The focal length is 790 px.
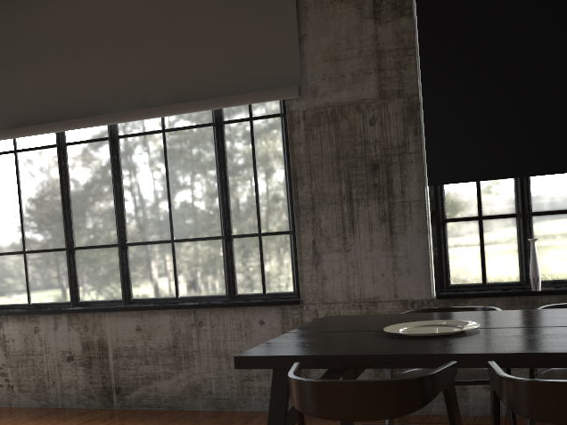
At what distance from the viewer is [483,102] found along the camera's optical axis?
20.9 ft

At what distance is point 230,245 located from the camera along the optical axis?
721cm

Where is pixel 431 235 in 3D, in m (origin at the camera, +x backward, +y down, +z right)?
(-6.60, 0.20, 1.23)

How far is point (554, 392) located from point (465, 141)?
3.69 meters

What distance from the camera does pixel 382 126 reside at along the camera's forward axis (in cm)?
663

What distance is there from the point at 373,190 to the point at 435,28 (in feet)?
4.49

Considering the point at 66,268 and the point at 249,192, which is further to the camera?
the point at 66,268

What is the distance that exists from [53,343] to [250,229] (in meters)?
2.41

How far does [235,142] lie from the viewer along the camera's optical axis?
7193 mm

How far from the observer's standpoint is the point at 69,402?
7729 mm

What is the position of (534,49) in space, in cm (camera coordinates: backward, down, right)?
(-625, -124, 192)

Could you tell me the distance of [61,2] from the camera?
763cm

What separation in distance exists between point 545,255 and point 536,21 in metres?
1.79

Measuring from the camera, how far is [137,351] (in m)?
7.45

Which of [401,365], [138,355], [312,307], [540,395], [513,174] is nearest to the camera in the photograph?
[540,395]

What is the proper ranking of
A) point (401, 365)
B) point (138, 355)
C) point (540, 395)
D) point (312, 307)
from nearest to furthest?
1. point (540, 395)
2. point (401, 365)
3. point (312, 307)
4. point (138, 355)

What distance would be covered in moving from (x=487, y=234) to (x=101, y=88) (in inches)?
149

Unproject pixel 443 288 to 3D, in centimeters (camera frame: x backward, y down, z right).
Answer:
(-653, 63, 131)

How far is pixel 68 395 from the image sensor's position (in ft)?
25.4

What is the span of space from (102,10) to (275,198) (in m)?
2.45

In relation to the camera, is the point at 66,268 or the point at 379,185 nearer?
the point at 379,185

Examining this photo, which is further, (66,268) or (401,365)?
(66,268)

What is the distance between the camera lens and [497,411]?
3.38 metres
